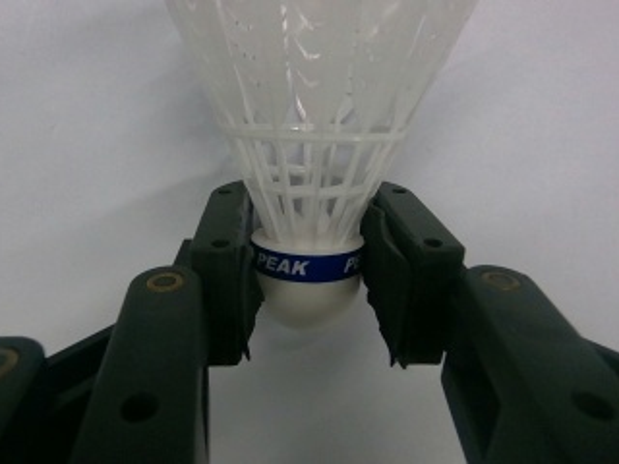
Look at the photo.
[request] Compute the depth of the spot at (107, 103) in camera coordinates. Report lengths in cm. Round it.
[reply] 10 cm
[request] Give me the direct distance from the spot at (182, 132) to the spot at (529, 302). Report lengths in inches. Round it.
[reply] 3 in
